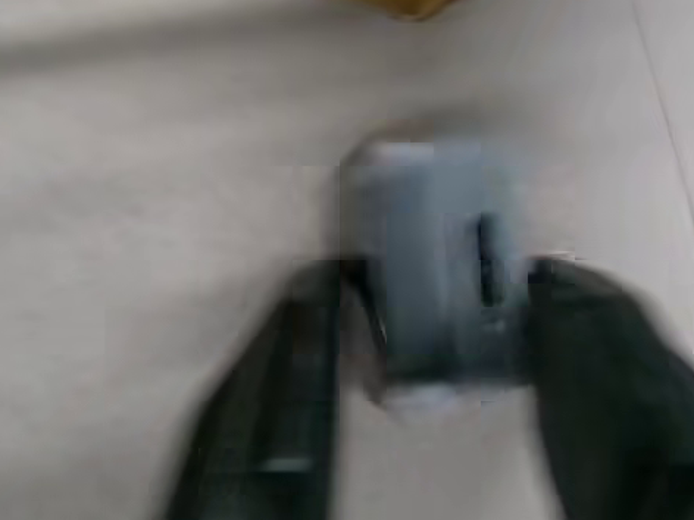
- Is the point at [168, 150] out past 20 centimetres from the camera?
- no
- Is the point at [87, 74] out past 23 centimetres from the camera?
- no
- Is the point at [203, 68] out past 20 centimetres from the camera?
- no
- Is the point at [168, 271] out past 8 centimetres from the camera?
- yes
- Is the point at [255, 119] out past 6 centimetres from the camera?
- yes
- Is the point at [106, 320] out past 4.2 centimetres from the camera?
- yes
